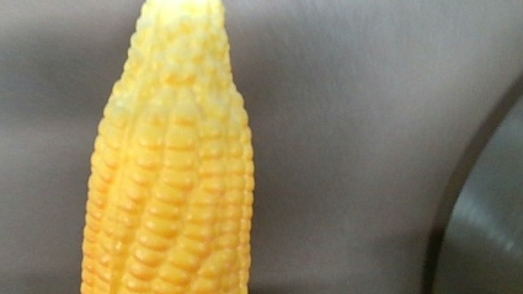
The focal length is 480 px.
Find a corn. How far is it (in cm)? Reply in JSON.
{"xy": [169, 210], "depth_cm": 10.8}
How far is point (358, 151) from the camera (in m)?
0.158
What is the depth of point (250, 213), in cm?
11.8
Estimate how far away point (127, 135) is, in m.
0.109
